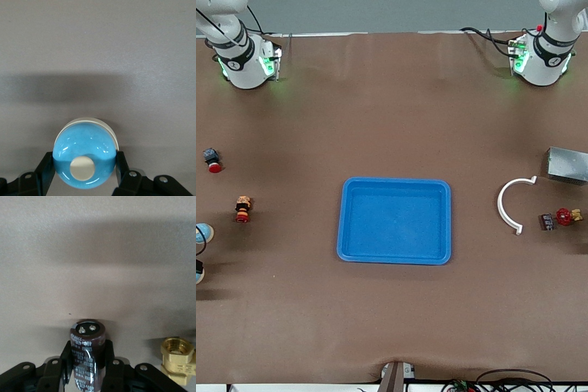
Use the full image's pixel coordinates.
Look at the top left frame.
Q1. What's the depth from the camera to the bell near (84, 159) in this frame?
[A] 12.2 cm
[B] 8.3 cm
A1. A

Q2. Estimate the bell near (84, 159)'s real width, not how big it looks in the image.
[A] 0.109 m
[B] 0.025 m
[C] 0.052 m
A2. C

